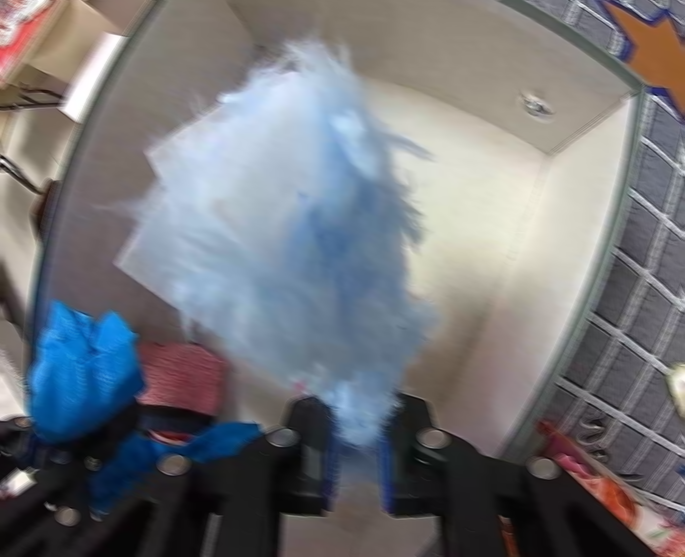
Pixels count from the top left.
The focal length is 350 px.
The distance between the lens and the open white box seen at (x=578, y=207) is 0.116 metres.
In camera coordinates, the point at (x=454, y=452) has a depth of 0.070 metres.
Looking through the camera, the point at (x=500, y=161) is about 0.174 metres away.
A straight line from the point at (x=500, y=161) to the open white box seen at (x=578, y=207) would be 0.068 metres long.
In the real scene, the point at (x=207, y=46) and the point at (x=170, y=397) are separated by 0.192 metres, point to point.
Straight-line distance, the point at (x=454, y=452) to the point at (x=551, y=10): 0.271 metres.
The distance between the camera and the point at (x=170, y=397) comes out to 0.175 metres.
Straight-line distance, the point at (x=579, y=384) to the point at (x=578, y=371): 0.009 metres.
